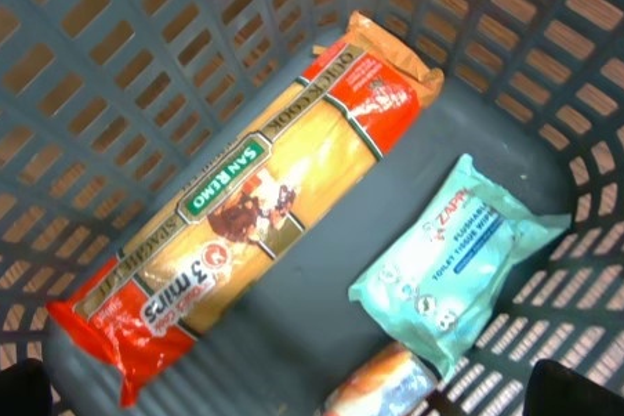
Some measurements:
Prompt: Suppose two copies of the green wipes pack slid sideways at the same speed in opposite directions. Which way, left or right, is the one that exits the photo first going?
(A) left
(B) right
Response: (B) right

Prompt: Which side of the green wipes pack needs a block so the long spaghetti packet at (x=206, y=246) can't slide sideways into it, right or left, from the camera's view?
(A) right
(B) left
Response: (B) left

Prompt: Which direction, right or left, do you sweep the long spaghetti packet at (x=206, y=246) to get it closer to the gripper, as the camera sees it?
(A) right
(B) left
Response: (A) right

